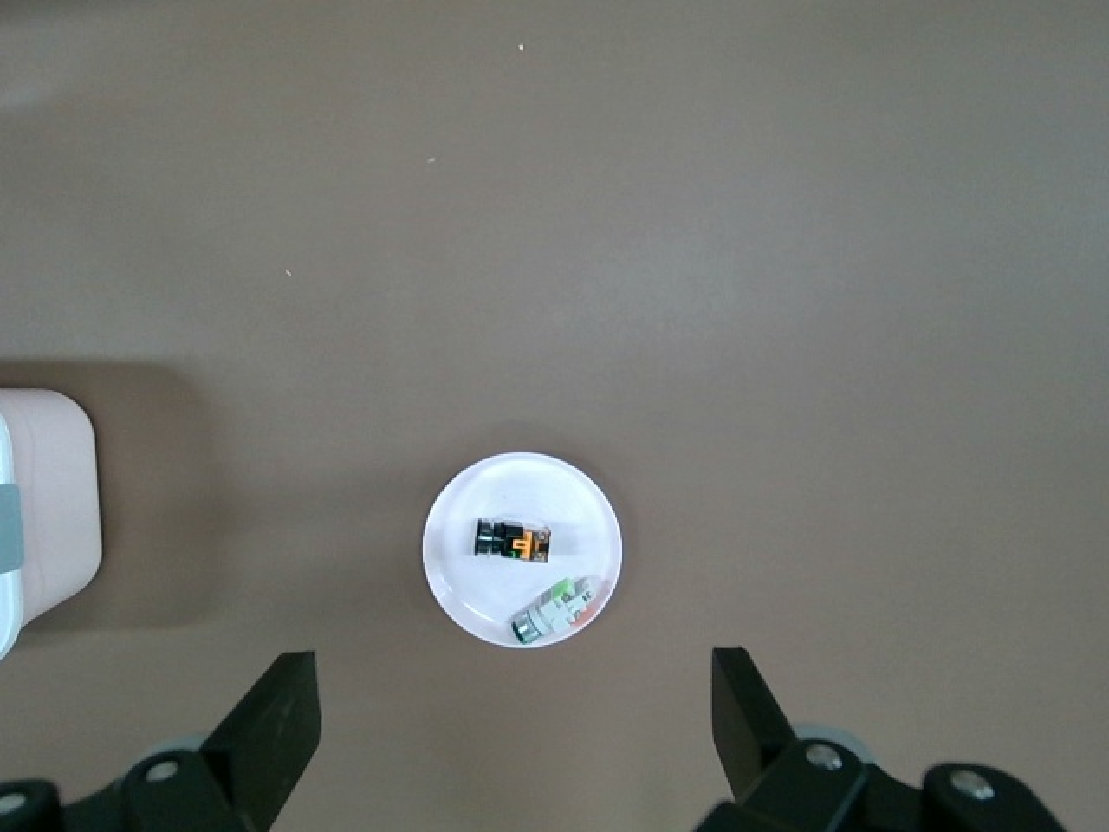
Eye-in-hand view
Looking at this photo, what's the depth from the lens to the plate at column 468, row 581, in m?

I'd estimate 0.635 m.

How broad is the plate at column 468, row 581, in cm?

18.5 cm or so.

